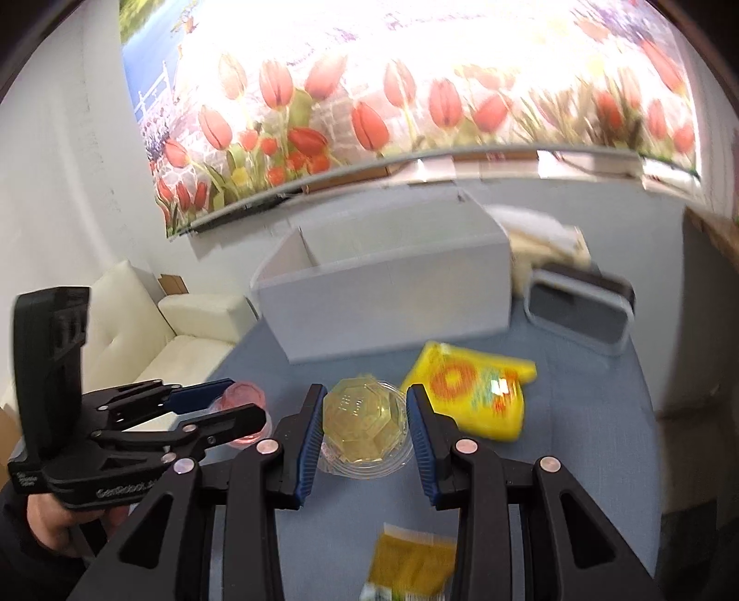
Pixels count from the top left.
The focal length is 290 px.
Taking 30 centimetres as the threshold, is the yellow snack packet at pixel (x=476, y=393) beyond it from the camera? -> No.
Taking 50 centimetres as the threshold, is the grey-and-white basket at pixel (x=580, y=315) beyond it from the camera? -> No.
Taking 40 centimetres as the threshold, is the spot at pixel (x=591, y=268) beyond it from the camera? -> No.
Taking 160 centimetres as the threshold, is the cream sofa at pixel (x=153, y=333) beyond it from the camera? -> No.
Taking 60 centimetres as the threshold, is the open white box at pixel (x=393, y=287) beyond it from the camera? -> No.
Taking 20 centimetres as the threshold, is the spot at pixel (x=414, y=155) beyond it from the camera? -> Yes.
distance from camera to the spot at pixel (x=557, y=281), in cm? Tell me briefly. -> The spot at pixel (x=557, y=281) has a depth from the camera of 25.2 centimetres.
